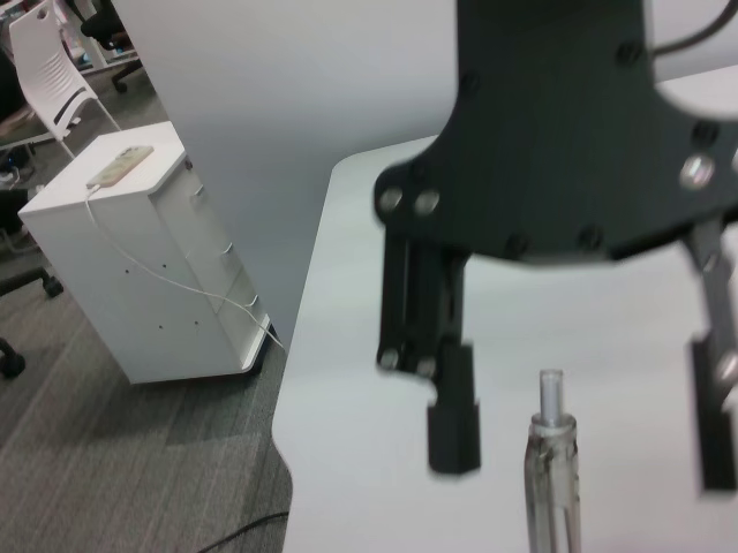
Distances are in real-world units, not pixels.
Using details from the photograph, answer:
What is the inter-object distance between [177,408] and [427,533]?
1.430 metres

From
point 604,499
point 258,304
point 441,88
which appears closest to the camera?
point 604,499

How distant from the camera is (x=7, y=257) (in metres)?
2.866

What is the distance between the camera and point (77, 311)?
7.303 feet

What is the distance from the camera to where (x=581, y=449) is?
14.95 inches

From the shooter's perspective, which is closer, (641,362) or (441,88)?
(641,362)

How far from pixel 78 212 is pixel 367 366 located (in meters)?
1.149

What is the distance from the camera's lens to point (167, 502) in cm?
146.1

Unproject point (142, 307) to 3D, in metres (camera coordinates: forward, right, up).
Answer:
(1.581, -0.527, -0.065)

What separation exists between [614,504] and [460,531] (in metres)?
0.077

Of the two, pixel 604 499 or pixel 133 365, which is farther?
pixel 133 365

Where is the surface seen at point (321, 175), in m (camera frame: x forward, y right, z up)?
(0.796, -0.063, 0.117)

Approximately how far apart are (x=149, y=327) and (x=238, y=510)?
485mm

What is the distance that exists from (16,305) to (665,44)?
2.301 metres

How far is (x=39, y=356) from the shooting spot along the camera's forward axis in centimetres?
208.5

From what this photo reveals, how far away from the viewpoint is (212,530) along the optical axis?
1.373 m

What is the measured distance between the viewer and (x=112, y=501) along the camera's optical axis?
4.956ft

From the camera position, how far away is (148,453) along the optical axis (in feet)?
5.218

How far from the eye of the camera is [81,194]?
1.466 meters

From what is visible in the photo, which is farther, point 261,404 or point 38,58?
point 38,58

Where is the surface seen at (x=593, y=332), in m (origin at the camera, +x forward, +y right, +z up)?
(0.449, 0.139, -0.035)

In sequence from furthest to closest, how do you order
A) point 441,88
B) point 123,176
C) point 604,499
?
point 123,176 → point 441,88 → point 604,499

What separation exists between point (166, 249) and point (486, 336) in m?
1.136
